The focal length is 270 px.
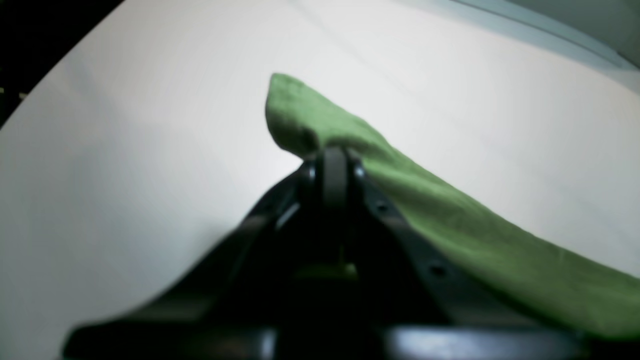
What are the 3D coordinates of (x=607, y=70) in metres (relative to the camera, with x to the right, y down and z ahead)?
(0.479, -0.192, 0.452)

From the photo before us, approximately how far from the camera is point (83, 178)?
219mm

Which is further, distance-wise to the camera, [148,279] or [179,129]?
[179,129]

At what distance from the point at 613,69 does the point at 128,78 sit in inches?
28.74

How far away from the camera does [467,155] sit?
0.965 ft

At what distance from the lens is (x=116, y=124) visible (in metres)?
0.25

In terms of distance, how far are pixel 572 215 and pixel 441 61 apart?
25.0 cm

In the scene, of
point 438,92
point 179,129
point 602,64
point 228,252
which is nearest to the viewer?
point 228,252

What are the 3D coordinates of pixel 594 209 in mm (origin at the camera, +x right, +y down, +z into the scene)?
(283, 28, 282)

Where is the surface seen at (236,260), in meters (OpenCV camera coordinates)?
(-0.021, 0.018, 0.064)

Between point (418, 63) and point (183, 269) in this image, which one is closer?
point (183, 269)

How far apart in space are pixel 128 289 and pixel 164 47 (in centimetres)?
26.8

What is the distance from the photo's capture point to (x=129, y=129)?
24.9 centimetres

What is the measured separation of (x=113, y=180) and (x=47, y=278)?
0.08 m

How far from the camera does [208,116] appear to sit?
0.27 m

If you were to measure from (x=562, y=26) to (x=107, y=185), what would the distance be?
2.475 feet

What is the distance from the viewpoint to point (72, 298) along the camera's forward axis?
0.576 ft

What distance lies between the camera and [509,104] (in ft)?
1.17

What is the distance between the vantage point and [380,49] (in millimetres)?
376

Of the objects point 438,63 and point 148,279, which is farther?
point 438,63

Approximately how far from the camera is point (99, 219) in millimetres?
204

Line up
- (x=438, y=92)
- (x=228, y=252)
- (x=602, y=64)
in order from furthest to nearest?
1. (x=602, y=64)
2. (x=438, y=92)
3. (x=228, y=252)

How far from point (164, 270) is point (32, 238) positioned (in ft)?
0.33
